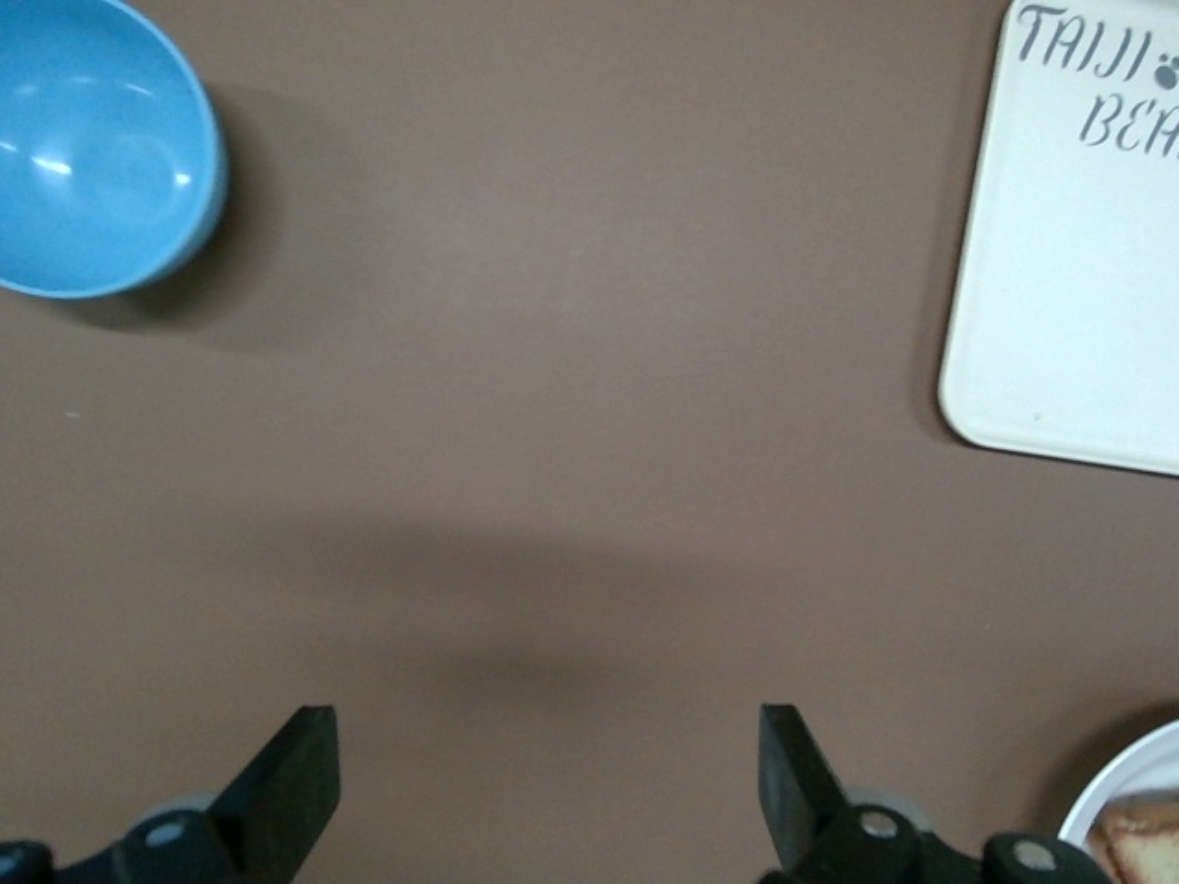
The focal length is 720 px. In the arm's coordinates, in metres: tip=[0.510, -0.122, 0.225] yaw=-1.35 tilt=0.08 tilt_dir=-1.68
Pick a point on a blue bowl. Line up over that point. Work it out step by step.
Blue bowl: pixel (113, 148)
Going straight down, the gripper lands at: (544, 515)
Error right in the picture ≈ -0.207 m
Error up in the picture ≈ 0.192 m
Picture right, in the arm's axes = (cos(yaw), sin(yaw)) = (cos(-1.35), sin(-1.35)) = (0.219, -0.976)
Picture up, in the arm's axes = (-sin(yaw), cos(yaw)) = (0.976, 0.219)
Move = error right × picture right + error up × picture up = -0.207 × (0.219, -0.976) + 0.192 × (0.976, 0.219) = (0.142, 0.244) m
Target = tip + move = (0.510, -0.122) + (0.142, 0.244) = (0.652, 0.122) m
Distance to move = √(0.142² + 0.244²) = 0.282 m
Lined up before the move (within 0.02 m)? 0.282 ≥ 0.02, so no
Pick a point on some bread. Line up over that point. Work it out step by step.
Bread: pixel (1135, 829)
Going straight down, the gripper lands at: (544, 515)
Error right in the picture ≈ 0.325 m
Error up in the picture ≈ -0.181 m
Picture right, in the arm's axes = (cos(yaw), sin(yaw)) = (cos(-1.35), sin(-1.35)) = (0.219, -0.976)
Picture up, in the arm's axes = (-sin(yaw), cos(yaw)) = (0.976, 0.219)
Move = error right × picture right + error up × picture up = 0.325 × (0.219, -0.976) + (-0.181) × (0.976, 0.219) = (-0.105, -0.357) m
Target = tip + move = (0.510, -0.122) + (-0.105, -0.357) = (0.405, -0.479) m
Distance to move = √((-0.105)² + (-0.357)²) = 0.372 m
Lined up before the move (within 0.02 m)? 0.372 ≥ 0.02, so no
